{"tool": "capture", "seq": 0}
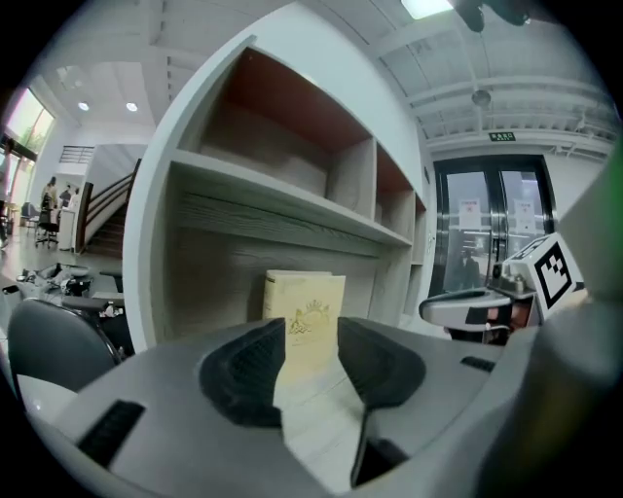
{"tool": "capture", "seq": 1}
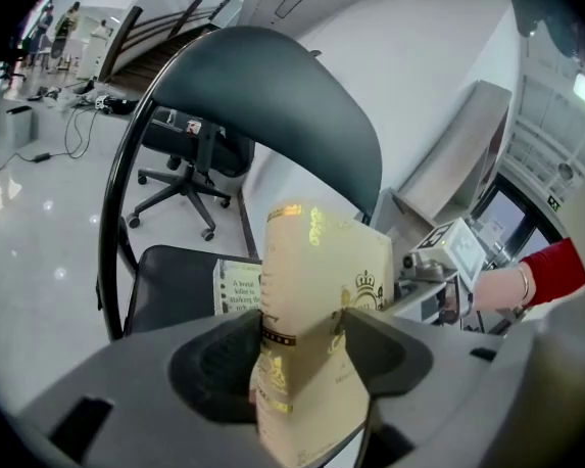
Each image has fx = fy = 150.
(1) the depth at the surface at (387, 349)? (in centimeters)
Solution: 5.1 centimetres
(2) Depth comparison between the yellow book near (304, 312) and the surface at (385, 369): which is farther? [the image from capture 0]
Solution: The yellow book near (304, 312)
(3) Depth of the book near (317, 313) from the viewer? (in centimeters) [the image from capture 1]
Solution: 9.2 centimetres
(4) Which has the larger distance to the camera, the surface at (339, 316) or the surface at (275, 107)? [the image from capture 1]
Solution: The surface at (275, 107)
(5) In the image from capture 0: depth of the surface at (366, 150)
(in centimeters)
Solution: 27.8 centimetres
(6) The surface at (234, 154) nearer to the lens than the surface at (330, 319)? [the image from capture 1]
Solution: Nope
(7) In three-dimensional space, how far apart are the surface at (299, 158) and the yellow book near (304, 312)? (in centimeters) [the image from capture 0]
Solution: 33.3 centimetres
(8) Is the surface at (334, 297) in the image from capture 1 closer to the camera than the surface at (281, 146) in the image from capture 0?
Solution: Yep
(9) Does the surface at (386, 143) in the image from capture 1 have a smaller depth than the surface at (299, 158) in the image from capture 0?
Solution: Nope
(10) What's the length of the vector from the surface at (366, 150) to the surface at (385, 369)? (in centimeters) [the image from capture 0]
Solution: 36.4 centimetres
